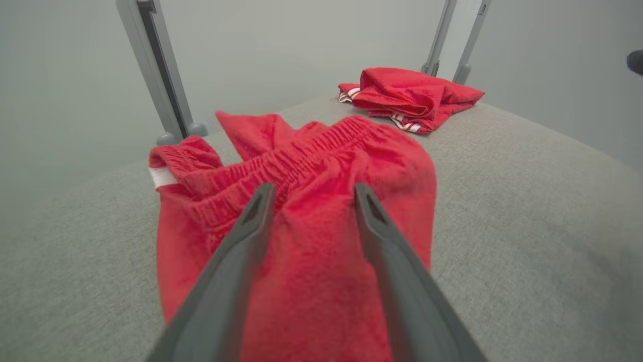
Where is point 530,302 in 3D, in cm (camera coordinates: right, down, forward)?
(15.5, 9.3, 17.4)

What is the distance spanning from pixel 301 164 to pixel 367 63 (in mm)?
779

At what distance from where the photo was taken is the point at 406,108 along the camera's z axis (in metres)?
0.339

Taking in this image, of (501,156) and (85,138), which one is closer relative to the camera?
(501,156)

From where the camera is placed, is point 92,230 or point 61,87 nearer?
point 92,230

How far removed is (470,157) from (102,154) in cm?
64.1

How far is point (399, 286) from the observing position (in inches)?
2.60

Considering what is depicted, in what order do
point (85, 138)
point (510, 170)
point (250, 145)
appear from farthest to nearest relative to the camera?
point (85, 138) > point (510, 170) > point (250, 145)

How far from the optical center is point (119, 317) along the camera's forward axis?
143 millimetres

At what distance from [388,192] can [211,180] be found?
0.315ft

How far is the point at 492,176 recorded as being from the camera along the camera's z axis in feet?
0.919

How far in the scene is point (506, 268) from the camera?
0.193m

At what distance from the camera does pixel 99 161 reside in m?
0.470

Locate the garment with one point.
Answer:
(311, 262)

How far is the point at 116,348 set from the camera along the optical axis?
131mm

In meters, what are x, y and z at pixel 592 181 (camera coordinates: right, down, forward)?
(0.346, 0.006, 0.294)

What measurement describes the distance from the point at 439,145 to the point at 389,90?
0.111 meters

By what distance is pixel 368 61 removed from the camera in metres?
0.796
